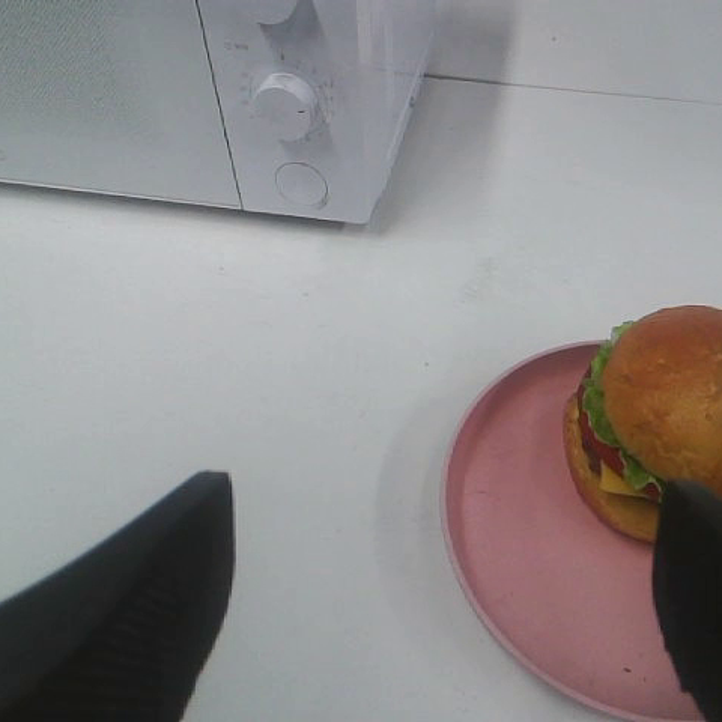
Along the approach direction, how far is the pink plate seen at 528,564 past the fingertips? 20.1 cm
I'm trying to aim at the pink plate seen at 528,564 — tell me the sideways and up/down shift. 4.1 cm right, 16.4 cm down
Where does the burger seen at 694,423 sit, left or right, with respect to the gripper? right
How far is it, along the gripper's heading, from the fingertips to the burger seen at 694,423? 17.4 cm
